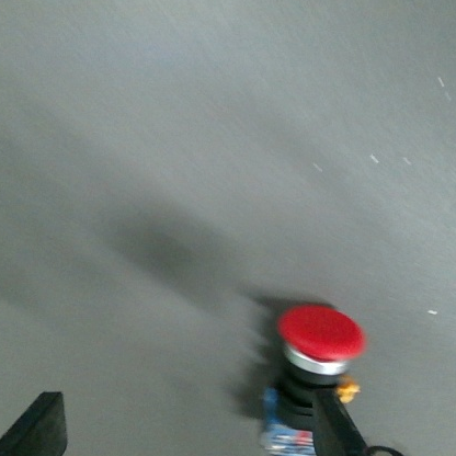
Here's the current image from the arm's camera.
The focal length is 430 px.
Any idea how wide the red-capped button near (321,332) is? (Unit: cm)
3.9cm

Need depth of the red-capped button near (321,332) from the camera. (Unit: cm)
19.0cm

